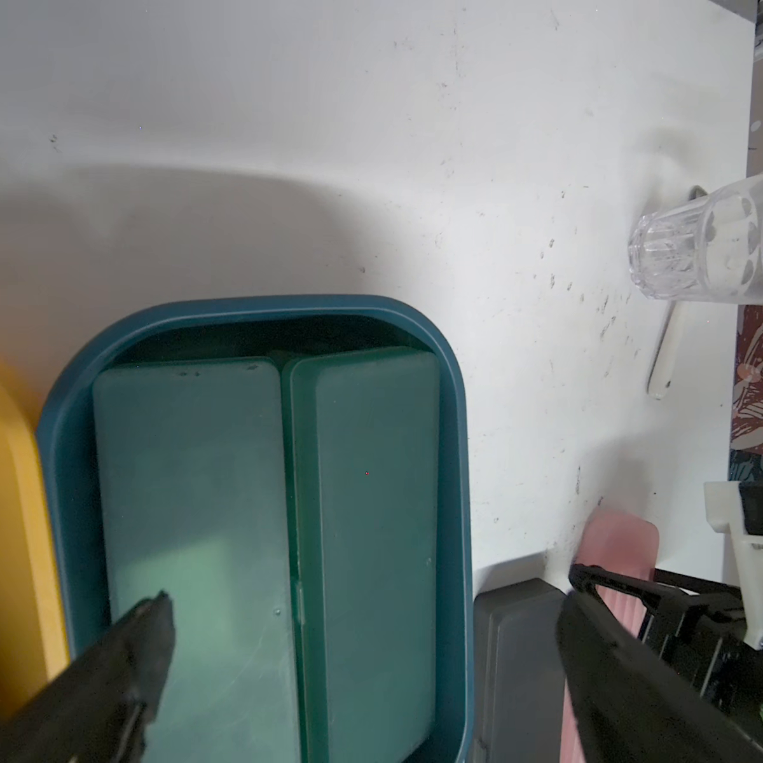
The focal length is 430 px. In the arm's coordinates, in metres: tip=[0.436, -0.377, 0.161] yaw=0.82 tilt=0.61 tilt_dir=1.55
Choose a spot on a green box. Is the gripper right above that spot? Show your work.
Green box: at (374, 509)
Where the gripper would land: (268, 494)
Offset right in the picture ~ 0.043 m
Offset up in the picture ~ -0.011 m
Picture right, in the arm's axes = (cos(yaw), sin(yaw)) = (cos(0.82), sin(0.82)) = (0.682, 0.731)
Picture up, in the arm's axes = (-sin(yaw), cos(yaw)) = (-0.731, 0.682)
Move = offset right * picture right + offset up * picture up = 0.043 * (0.682, 0.731) + (-0.011) * (-0.731, 0.682) = (0.037, 0.024) m
Goal = tip + move = (0.436, -0.377) + (0.037, 0.024) = (0.473, -0.353) m
Length of the move = sqrt(0.037**2 + 0.024**2) = 0.044 m
Lined up (within 0.02 m)? 0.044 >= 0.02, so no
